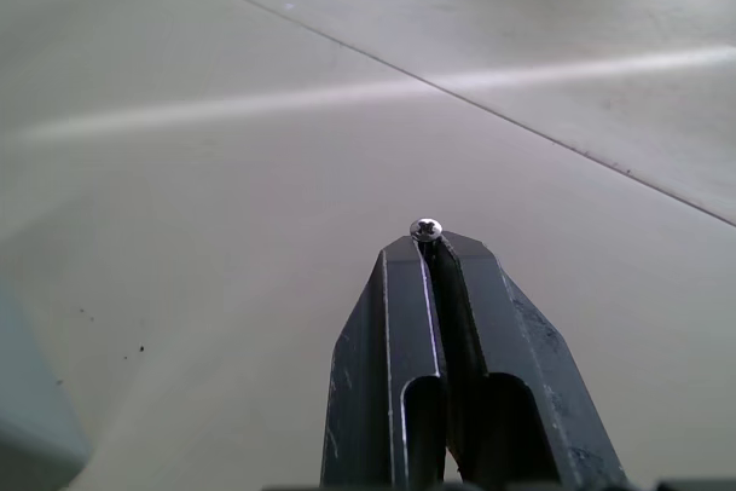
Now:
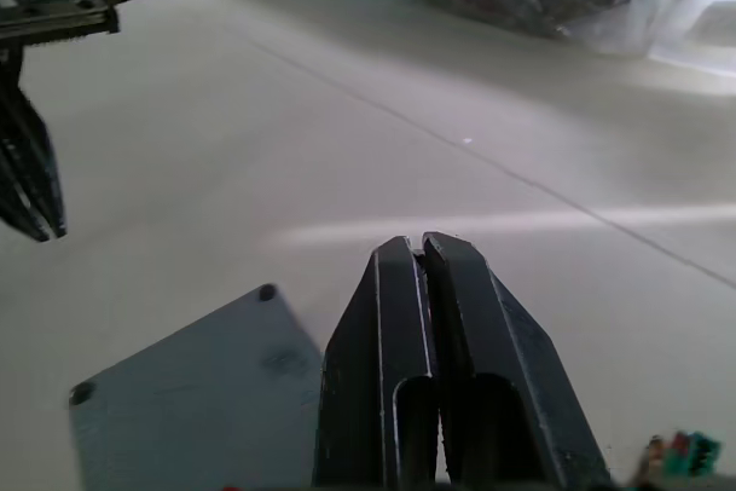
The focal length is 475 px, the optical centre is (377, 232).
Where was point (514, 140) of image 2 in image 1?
[343, 2]
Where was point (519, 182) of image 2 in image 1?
[341, 47]
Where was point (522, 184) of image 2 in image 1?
[345, 49]
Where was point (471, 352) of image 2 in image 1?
on the gripper
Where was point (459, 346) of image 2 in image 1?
on the gripper
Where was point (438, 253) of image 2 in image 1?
on the gripper
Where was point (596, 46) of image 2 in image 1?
out of view
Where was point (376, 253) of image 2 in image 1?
on the gripper
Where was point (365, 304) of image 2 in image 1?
on the gripper
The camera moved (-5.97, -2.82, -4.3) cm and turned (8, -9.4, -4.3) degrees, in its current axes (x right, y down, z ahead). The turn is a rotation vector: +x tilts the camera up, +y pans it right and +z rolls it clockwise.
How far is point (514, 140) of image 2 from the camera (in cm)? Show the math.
Match in image 1: (343, 2)
Lens distortion: small
With the camera's turn undone = (343, 2) rotated by (-8, 9.4, 4.3) degrees = (435, 79)
Shift in x = 435 - 514 = -79 px
Pixels from centre = 435 - 377 = 58 px
Depth = (focal length * move right - pixels from centre * move ahead) / shift = (475 * (-5.97) - 58 * (-4.3)) / (-79) = (-2835.75 - (-249.4)) / (-79) = -2586.35 / (-79) = 32.7 cm
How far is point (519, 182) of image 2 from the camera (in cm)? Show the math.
Match in image 1: (341, 47)
Lens distortion: small
With the camera's turn undone = (341, 47) rotated by (-8, 9.4, 4.3) degrees = (430, 120)
Shift in x = 430 - 519 = -89 px
Pixels from centre = 430 - 377 = 53 px
Depth = (focal length * move right - pixels from centre * move ahead) / shift = (475 * (-5.97) - 53 * (-4.3)) / (-89) = (-2835.75 - (-227.9)) / (-89) = -2607.85 / (-89) = 29.3 cm
